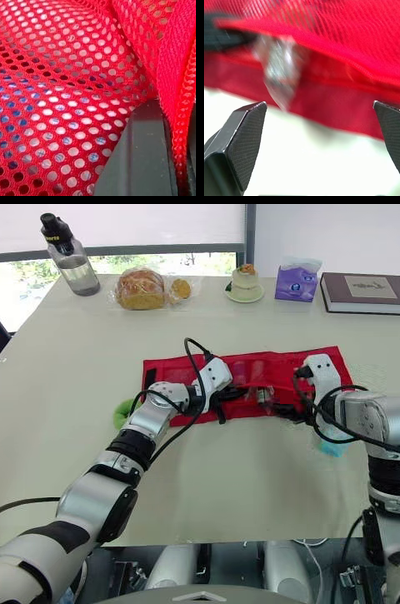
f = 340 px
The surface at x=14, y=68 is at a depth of 0.12 m.
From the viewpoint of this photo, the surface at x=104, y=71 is 0.11 m away.
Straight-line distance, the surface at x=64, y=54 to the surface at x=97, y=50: 0.01 m.
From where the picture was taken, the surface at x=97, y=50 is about 0.12 m away.
